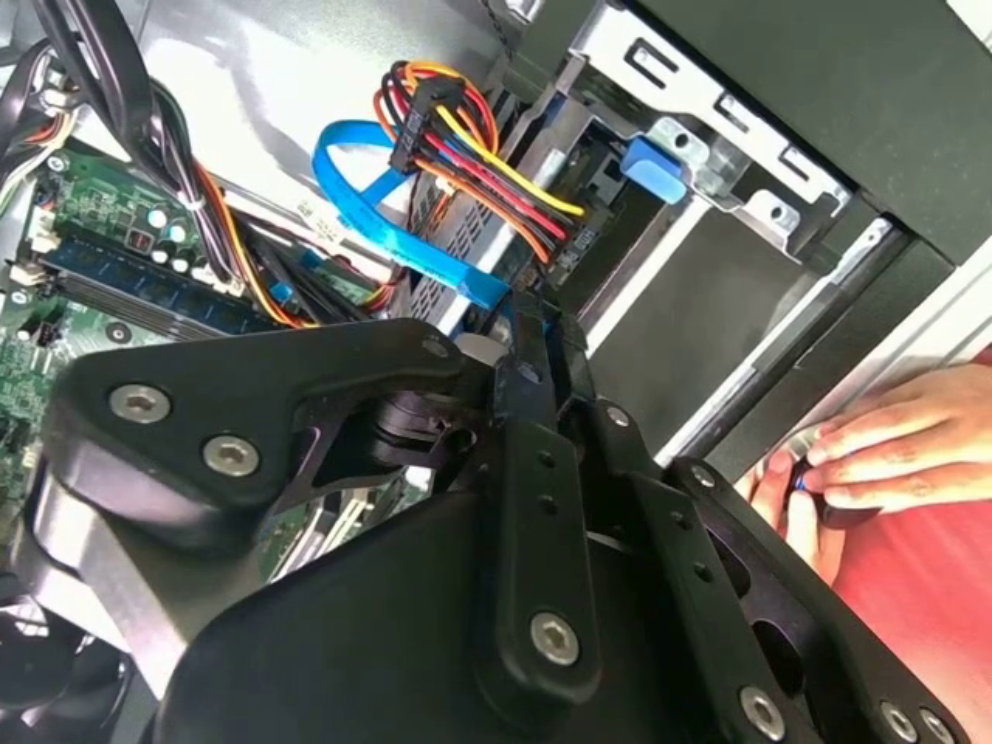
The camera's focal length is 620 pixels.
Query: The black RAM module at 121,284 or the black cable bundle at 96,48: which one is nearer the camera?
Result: The black cable bundle
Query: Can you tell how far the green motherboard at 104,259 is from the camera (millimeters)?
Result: 275 millimeters
